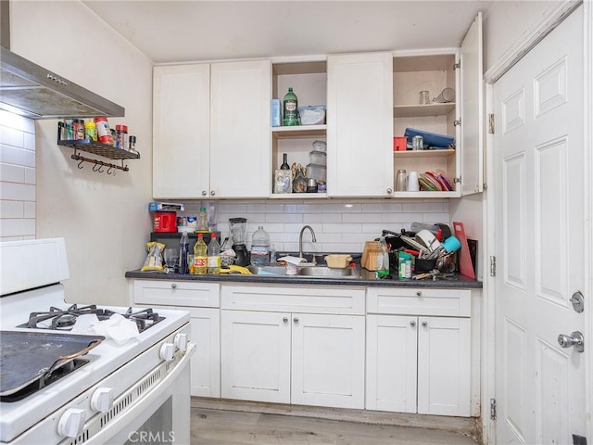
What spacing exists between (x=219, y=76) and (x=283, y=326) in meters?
1.81

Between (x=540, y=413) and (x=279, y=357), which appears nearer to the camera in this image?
(x=540, y=413)

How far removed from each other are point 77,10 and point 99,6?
0.12m

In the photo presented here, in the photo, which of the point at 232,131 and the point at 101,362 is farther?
the point at 232,131

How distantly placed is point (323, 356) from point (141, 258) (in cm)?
145

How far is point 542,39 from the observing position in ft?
4.12

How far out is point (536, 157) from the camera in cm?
130

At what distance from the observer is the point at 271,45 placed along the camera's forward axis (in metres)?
2.09

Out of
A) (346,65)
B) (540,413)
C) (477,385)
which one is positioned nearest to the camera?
(540,413)

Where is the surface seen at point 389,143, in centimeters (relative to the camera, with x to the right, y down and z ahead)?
(64, -54, 211)

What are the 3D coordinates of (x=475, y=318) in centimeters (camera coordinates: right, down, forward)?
(105, 56, 180)

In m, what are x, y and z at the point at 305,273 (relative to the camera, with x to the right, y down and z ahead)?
(0.07, 0.38, 2.30)

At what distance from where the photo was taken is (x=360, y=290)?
1864mm

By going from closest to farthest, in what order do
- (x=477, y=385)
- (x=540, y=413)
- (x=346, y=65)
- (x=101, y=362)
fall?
(x=101, y=362) → (x=540, y=413) → (x=477, y=385) → (x=346, y=65)

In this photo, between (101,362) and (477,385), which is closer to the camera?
(101,362)

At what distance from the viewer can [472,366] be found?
1.80m

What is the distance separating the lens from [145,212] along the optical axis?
2.29 m

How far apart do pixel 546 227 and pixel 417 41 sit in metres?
1.46

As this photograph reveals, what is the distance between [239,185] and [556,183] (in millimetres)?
1773

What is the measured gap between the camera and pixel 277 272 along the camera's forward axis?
232cm

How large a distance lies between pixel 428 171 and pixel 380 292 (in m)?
1.10

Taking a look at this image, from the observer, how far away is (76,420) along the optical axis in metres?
0.66

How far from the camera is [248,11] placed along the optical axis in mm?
1754
